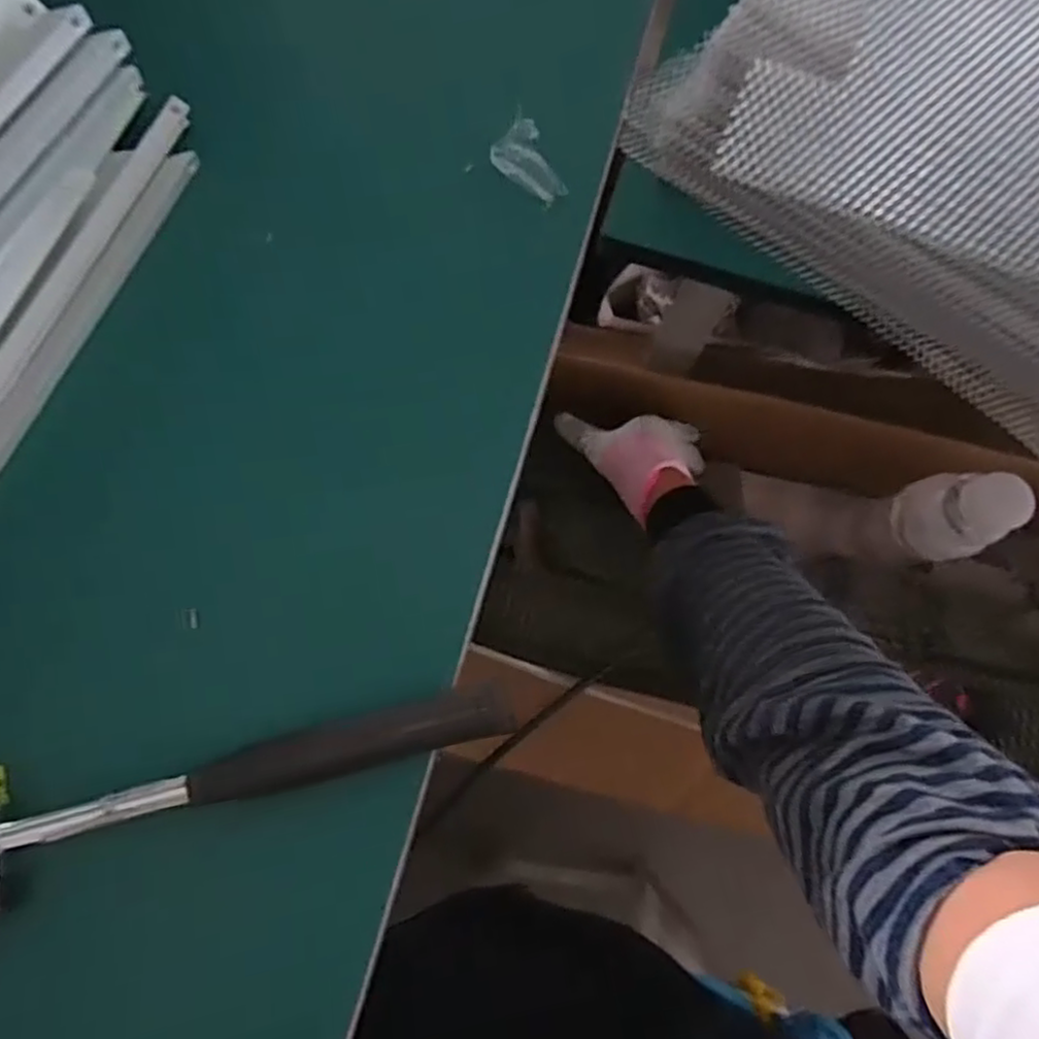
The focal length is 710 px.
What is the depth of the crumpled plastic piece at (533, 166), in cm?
38.7
